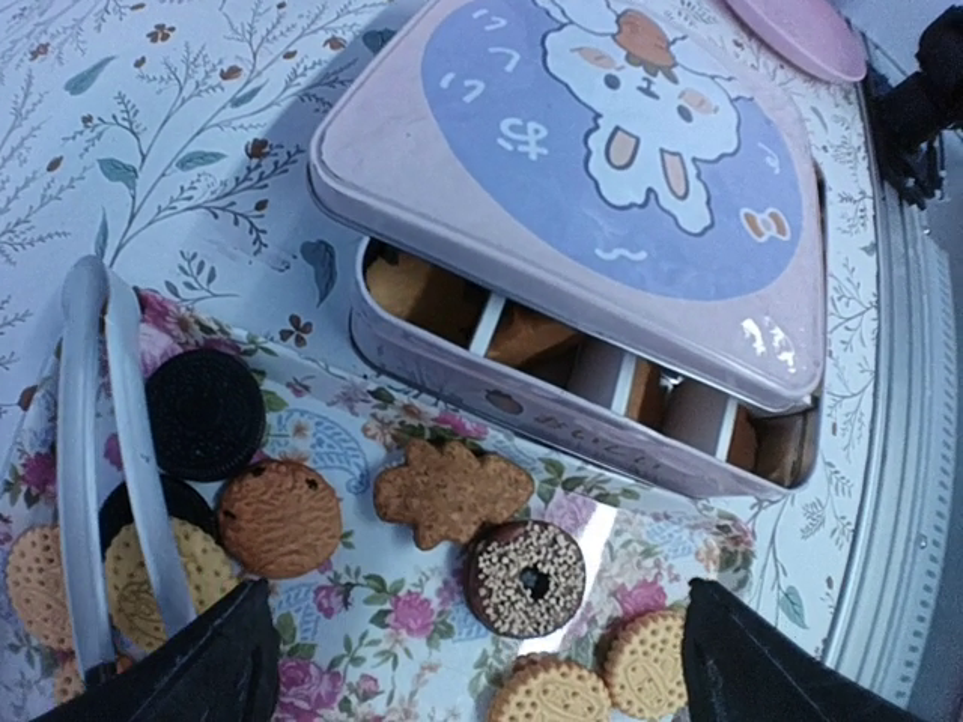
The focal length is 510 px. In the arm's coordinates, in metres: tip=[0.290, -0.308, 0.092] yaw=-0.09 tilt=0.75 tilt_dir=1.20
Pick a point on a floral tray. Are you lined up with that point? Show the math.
Floral tray: pixel (382, 643)
Going straight down, the gripper lands at: (420, 562)
Gap right in the picture ≈ -0.014 m
Gap up in the picture ≈ -0.030 m
Picture right, in the arm's axes = (cos(yaw), sin(yaw)) = (cos(-0.09), sin(-0.09)) = (0.996, -0.090)
Picture up, in the arm's axes = (-sin(yaw), cos(yaw)) = (0.090, 0.996)
Move = gap right * picture right + gap up * picture up = -0.014 * (0.996, -0.090) + (-0.030) * (0.090, 0.996) = (-0.017, -0.029) m
Target = tip + move = (0.290, -0.308) + (-0.017, -0.029) = (0.273, -0.337) m
Distance to move = sqrt((-0.017)^2 + (-0.029)^2) = 0.034 m
Lined up (within 0.02 m)? 0.034 >= 0.02, so no
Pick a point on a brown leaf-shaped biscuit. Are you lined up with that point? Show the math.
Brown leaf-shaped biscuit: pixel (446, 492)
Going straight down, the gripper lands at: (420, 562)
Gap right in the picture ≈ 0.007 m
Gap up in the picture ≈ 0.026 m
Picture right, in the arm's axes = (cos(yaw), sin(yaw)) = (cos(-0.09), sin(-0.09)) = (0.996, -0.090)
Picture up, in the arm's axes = (-sin(yaw), cos(yaw)) = (0.090, 0.996)
Move = gap right * picture right + gap up * picture up = 0.007 * (0.996, -0.090) + 0.026 * (0.090, 0.996) = (0.009, 0.025) m
Target = tip + move = (0.290, -0.308) + (0.009, 0.025) = (0.299, -0.283) m
Distance to move = sqrt(0.009^2 + 0.025^2) = 0.027 m
Lined up (within 0.02 m)? 0.027 >= 0.02, so no
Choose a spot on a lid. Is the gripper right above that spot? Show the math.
Lid: pixel (566, 151)
Going straight down, the gripper lands at: (420, 562)
Gap right in the picture ≈ 0.034 m
Gap up in the picture ≈ 0.128 m
Picture right, in the arm's axes = (cos(yaw), sin(yaw)) = (cos(-0.09), sin(-0.09)) = (0.996, -0.090)
Picture up, in the arm's axes = (-sin(yaw), cos(yaw)) = (0.090, 0.996)
Move = gap right * picture right + gap up * picture up = 0.034 * (0.996, -0.090) + 0.128 * (0.090, 0.996) = (0.045, 0.124) m
Target = tip + move = (0.290, -0.308) + (0.045, 0.124) = (0.335, -0.184) m
Distance to move = sqrt(0.045^2 + 0.124^2) = 0.132 m
Lined up (within 0.02 m)? 0.132 >= 0.02, so no
